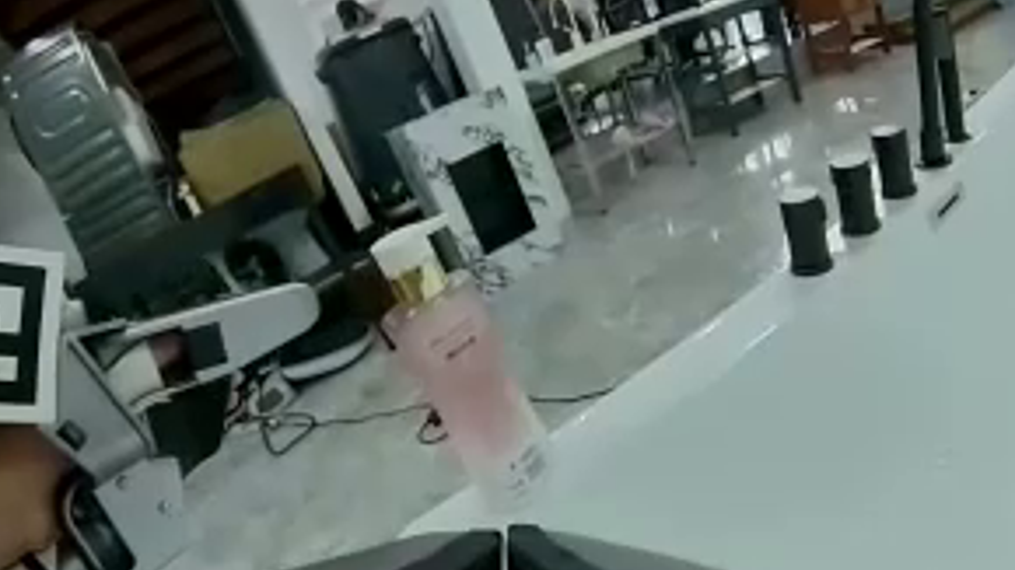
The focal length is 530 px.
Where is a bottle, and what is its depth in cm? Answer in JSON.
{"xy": [439, 323], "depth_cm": 34.5}
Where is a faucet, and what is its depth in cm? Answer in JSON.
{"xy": [936, 71], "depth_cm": 53.7}
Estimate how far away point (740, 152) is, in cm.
262.9
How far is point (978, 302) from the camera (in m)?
0.528
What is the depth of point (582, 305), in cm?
187.3
